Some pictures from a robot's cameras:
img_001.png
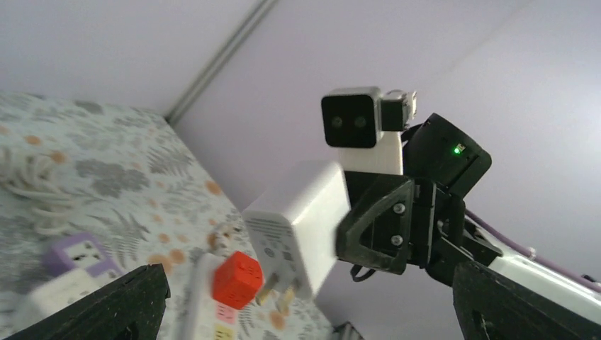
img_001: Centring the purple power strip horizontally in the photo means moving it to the right.
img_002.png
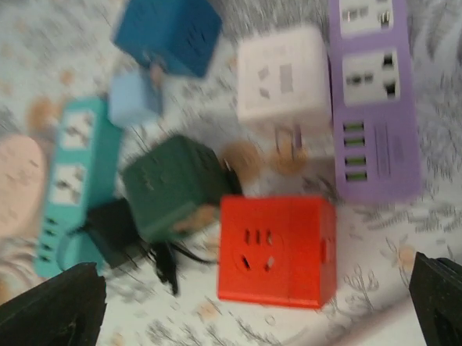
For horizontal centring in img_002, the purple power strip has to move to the left.
